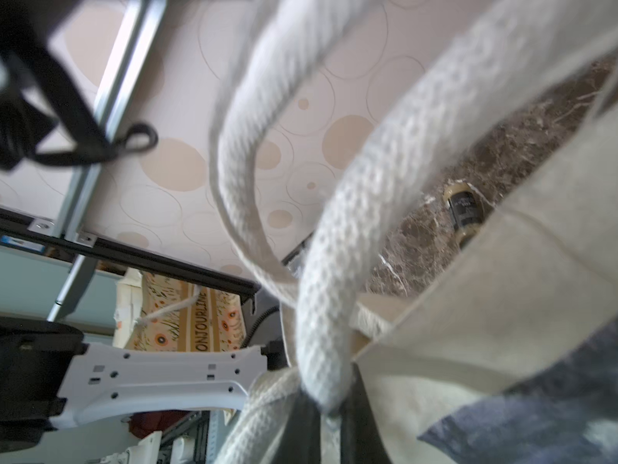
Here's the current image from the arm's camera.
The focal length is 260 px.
Question: Tell me the distance from the viewpoint to the spot at pixel (x=122, y=184). (Unit: centimetres) No need to be exact.
Answer: 49 centimeters

Question: What distance is the spot at pixel (x=301, y=143) from the camera at in centimetres? No need to be exact.
Answer: 47 centimeters

Question: In the actual world, the spot at pixel (x=301, y=143) is how far from the spot at pixel (x=304, y=449) in centimetres? No need to be exact.
Answer: 45 centimeters

Question: Out of the spot at pixel (x=143, y=375) and the spot at pixel (x=304, y=449), which is closer in?
Answer: the spot at pixel (x=304, y=449)

Question: i need the depth for the spot at pixel (x=174, y=178)
(Unit: centimetres) No need to be exact.
Answer: 49 centimeters

Question: From where this photo was taken, how far away is the spot at pixel (x=516, y=150) in centimetres? No need to be exact.
Answer: 33 centimeters

Question: the depth at the spot at pixel (x=505, y=153) in centimetres? No need to be exact.
Answer: 34 centimeters

Question: How far is it from the spot at pixel (x=516, y=150) over to the spot at pixel (x=122, y=184) in centimetres? No need to be exact.
Answer: 63 centimeters

